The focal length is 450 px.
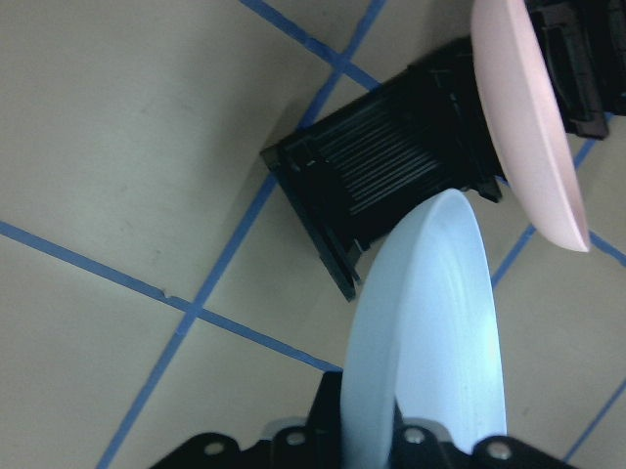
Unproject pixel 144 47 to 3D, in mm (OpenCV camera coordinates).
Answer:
(-122, -135, 324)

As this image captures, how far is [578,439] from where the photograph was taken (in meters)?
0.54

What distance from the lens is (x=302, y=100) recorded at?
0.36 metres

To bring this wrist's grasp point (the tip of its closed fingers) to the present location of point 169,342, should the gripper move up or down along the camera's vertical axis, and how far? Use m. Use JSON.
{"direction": "down", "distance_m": 0.035}

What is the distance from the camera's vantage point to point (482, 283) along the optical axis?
0.25 meters

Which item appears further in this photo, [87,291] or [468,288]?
[87,291]

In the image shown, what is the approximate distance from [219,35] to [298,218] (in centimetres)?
15.3

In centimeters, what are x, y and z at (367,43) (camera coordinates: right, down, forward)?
(4.0, -15.1, 35.4)

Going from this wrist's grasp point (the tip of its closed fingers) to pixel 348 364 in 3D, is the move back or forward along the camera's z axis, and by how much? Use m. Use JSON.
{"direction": "back", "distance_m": 0.031}

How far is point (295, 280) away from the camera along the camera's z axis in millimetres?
402

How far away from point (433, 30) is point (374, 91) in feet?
0.22

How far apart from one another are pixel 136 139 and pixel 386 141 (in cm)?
19.2

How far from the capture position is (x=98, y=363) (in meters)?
0.39

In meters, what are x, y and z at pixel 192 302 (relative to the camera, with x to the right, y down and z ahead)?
(-0.105, 0.057, 0.388)

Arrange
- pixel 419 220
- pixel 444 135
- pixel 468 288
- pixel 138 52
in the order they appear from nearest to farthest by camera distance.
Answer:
pixel 419 220 → pixel 468 288 → pixel 138 52 → pixel 444 135

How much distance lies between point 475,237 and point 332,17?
0.21 metres

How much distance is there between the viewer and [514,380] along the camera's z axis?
0.49 m

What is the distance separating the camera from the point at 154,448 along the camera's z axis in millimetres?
423

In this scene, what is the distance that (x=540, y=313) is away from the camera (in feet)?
1.55

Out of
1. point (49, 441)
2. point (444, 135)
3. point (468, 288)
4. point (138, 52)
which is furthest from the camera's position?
point (49, 441)

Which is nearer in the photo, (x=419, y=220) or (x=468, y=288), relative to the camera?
(x=419, y=220)

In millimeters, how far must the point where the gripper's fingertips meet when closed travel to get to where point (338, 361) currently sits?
284

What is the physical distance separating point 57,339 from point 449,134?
0.36 meters

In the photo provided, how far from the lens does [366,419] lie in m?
0.11

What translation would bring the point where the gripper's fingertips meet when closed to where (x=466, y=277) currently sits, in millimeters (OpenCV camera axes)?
(66, -36, 76)

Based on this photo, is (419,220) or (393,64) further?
(393,64)
